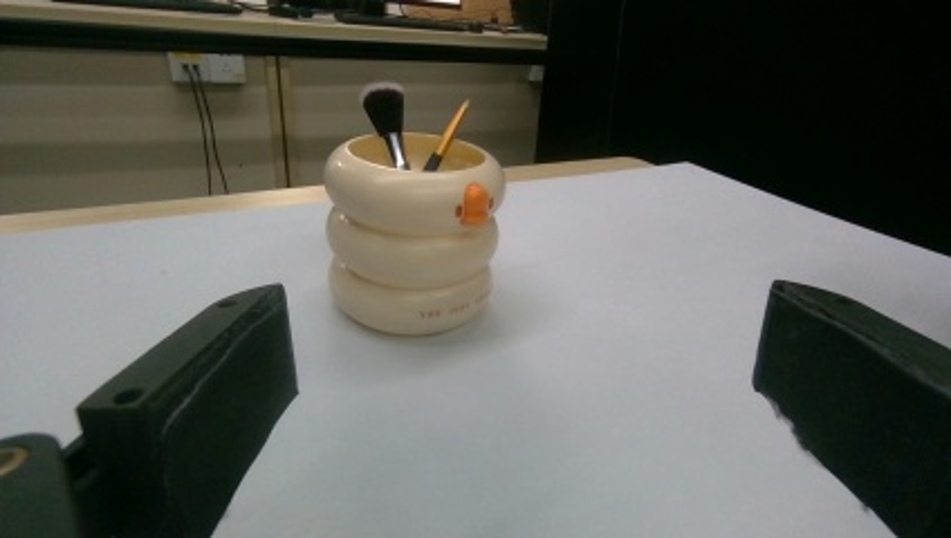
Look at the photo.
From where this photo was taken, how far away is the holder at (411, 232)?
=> 25.0 cm
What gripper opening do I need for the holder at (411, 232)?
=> 9.4 cm
